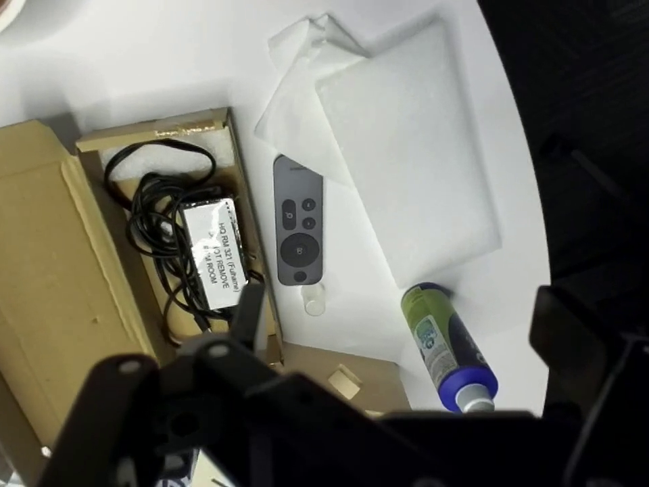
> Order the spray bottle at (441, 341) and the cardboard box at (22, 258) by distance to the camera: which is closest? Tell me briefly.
The cardboard box, it seems.
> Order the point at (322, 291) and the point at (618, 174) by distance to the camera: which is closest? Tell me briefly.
The point at (322, 291), it seems.
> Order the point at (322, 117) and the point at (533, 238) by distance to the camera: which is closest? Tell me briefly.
The point at (322, 117), it seems.
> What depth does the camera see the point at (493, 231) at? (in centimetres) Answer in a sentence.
The depth is 51.1 cm.
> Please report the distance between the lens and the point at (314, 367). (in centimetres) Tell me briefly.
53.7 cm.
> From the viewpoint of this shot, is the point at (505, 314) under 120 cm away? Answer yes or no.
yes
